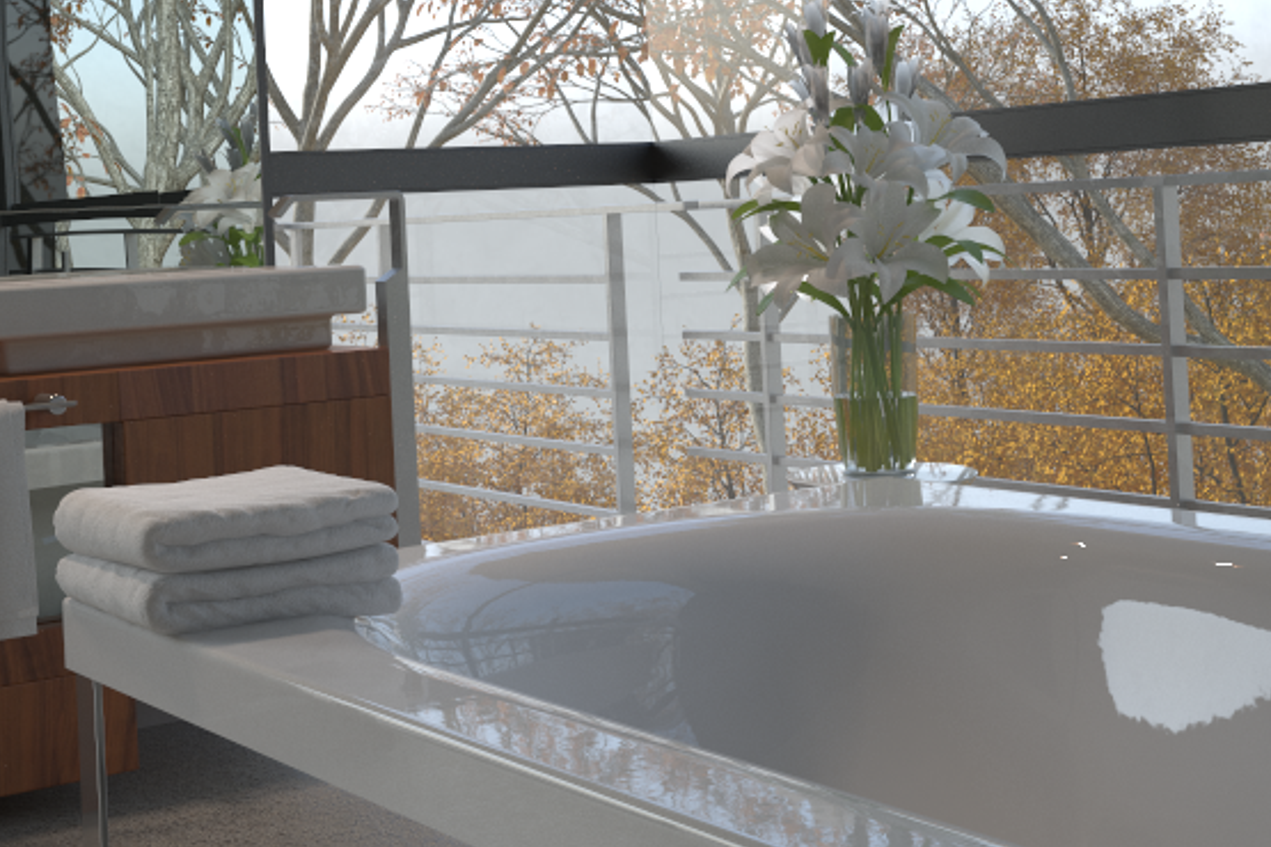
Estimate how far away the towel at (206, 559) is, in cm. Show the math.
Edges: (56, 568), (395, 535)
Real size ≈ 38.9 cm
Size in pixels = sqrt((395 - 56)^2 + (568 - 535)^2) = 341 px
Focal length ≈ 2030 px
Distance = focal length * real size / size in pixels = 2030 * 38.9 / 341 = 231.6 cm
